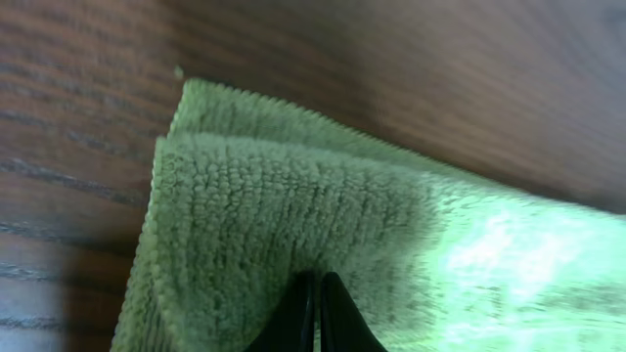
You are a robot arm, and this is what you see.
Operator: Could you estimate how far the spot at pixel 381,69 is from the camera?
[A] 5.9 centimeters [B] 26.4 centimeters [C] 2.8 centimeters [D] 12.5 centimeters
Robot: D
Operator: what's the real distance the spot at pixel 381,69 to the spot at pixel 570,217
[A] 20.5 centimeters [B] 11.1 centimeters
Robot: B
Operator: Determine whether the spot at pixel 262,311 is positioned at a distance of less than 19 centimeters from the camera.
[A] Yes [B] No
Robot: A
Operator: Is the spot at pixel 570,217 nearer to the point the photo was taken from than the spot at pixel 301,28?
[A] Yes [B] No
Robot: B
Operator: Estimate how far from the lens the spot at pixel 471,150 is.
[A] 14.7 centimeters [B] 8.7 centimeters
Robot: A
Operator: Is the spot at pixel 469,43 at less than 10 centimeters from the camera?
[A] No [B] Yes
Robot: A
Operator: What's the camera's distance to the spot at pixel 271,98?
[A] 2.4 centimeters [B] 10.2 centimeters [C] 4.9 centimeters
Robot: B
